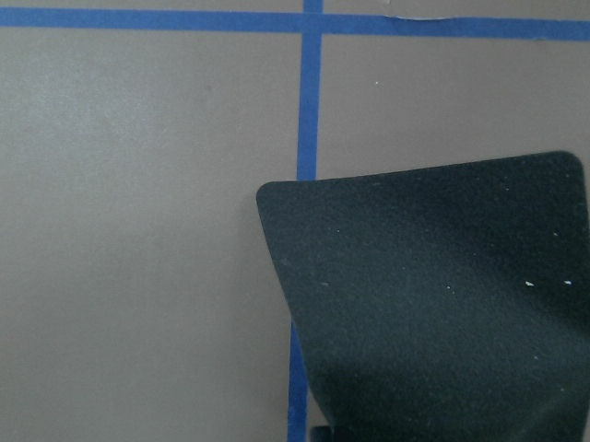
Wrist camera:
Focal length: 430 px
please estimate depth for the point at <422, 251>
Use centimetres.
Estimated at 20.8 centimetres.

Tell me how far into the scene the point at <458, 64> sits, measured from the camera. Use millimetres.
Looks like 212 millimetres.

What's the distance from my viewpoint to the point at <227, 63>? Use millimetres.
Maybe 219 millimetres.

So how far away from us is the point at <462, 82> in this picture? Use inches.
It's 8.4 inches away.

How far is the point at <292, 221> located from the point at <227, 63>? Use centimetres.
They're about 8.8 centimetres apart.

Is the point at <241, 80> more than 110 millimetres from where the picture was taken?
yes

